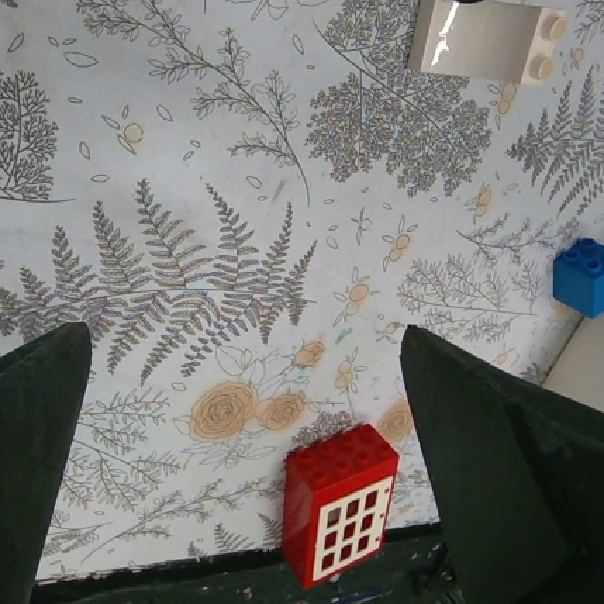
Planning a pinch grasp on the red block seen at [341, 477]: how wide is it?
67 mm
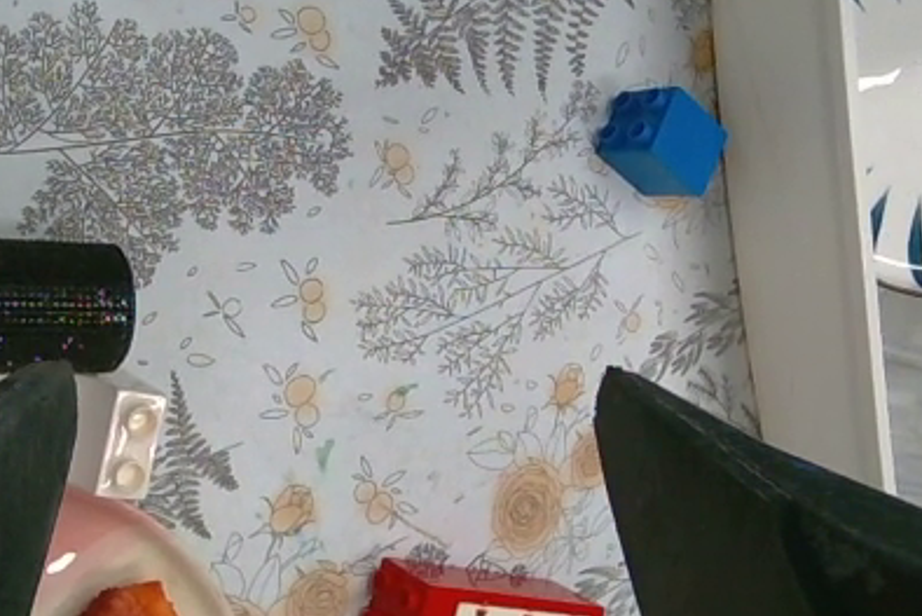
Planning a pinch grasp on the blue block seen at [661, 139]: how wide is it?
53 mm
